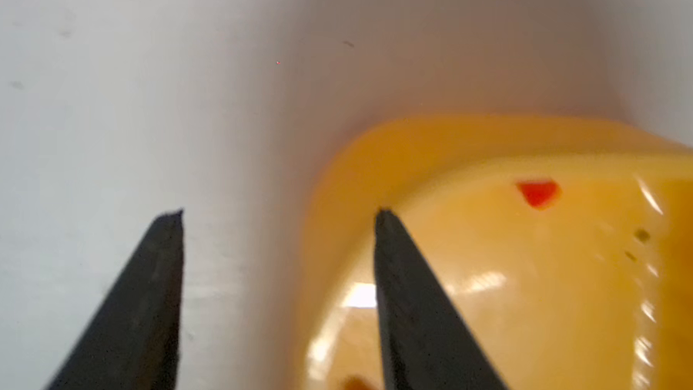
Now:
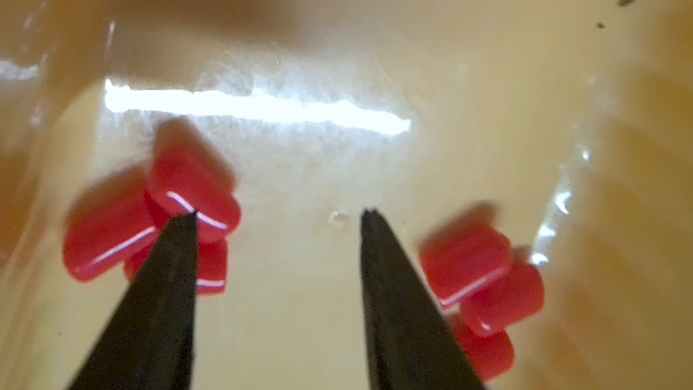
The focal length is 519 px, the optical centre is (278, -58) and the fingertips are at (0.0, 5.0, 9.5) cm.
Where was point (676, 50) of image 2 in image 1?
[681, 265]
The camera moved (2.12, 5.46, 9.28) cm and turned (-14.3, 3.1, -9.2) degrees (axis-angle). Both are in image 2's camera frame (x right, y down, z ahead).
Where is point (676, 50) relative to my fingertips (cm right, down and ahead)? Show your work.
Same point in image 1: (681, 265)
Lens distortion: small
Without the rotation = (681, 265) rotated by (14.3, -3.1, 9.2) degrees = (556, 146)
Disparity in x = 556 − 676 = -120 px
Pixels from centre = 556 − 278 = 278 px
Depth = (focal length × move right − pixels from centre × move ahead) ÷ disparity = (519 × 2.12 − 278 × 9.28) ÷ (-120) = (1100.28 − 2579.84) ÷ (-120) = -1479.56 ÷ (-120) = 12.3 cm
Right of the camera ≈ 9.5 cm
Down from the camera ≈ 2.4 cm
Offset = (right, down, depth) − fingertips = (9.5, 2.4, 12.3) − (0.0, 5.0, 9.5) = (9.5, -2.6, 2.8) cm
Between the fingers? no
